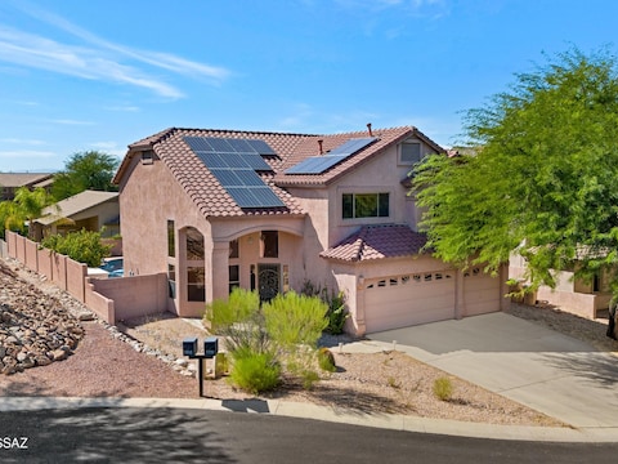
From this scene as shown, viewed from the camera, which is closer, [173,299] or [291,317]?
[291,317]

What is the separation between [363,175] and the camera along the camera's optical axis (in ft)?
67.3

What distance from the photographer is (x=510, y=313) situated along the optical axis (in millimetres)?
22283

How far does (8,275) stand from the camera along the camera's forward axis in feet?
76.6

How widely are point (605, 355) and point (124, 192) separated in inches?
830

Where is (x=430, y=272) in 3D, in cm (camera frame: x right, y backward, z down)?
(448, -2039, 149)

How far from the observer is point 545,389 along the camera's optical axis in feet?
47.1

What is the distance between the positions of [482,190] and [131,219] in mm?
15866

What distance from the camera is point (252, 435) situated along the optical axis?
1058 centimetres

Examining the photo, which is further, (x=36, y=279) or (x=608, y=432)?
(x=36, y=279)

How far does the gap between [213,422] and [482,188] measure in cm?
1044

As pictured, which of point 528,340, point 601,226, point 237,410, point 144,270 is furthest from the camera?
point 144,270

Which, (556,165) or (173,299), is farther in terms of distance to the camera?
(173,299)

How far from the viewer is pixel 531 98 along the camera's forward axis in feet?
58.6

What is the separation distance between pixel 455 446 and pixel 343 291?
879 centimetres

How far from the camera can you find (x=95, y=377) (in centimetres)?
1321

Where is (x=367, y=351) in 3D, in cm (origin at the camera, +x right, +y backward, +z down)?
(180, -1711, 365)

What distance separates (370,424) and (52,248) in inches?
845

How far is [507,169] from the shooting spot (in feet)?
52.0

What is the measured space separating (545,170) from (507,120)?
10.4ft

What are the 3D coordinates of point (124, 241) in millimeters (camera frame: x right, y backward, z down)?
(-8530, -26608, 448)

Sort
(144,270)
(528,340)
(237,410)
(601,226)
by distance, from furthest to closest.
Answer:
(144,270) > (528,340) > (601,226) > (237,410)

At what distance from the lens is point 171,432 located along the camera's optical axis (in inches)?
411
